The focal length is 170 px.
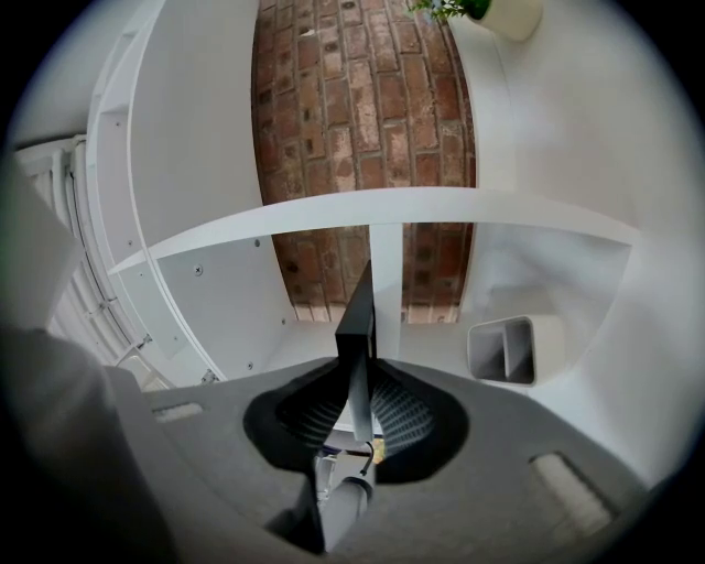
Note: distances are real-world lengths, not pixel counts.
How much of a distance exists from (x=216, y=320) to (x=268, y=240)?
195 millimetres

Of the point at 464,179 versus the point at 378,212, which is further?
the point at 464,179

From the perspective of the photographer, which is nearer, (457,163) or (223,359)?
(223,359)

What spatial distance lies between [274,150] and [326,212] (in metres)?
0.429

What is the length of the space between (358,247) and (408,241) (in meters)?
0.123

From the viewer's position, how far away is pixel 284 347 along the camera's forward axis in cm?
35.4

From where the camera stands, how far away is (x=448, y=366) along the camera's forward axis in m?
0.268

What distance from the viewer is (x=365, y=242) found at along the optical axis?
0.405 m

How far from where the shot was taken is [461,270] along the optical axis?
15.57 inches

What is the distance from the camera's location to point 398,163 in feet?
1.025

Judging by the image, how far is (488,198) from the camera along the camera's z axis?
2.31 inches

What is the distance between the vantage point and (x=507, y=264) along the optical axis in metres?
0.245

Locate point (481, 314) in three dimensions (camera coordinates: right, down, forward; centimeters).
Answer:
(30.2, 8.2, 33.4)

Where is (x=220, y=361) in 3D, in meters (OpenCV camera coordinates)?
(-0.210, 0.128, 0.203)

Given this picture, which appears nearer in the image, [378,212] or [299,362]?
[378,212]

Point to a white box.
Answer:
(505, 350)

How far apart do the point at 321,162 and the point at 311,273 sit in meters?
0.291

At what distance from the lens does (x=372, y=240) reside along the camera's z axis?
78 mm
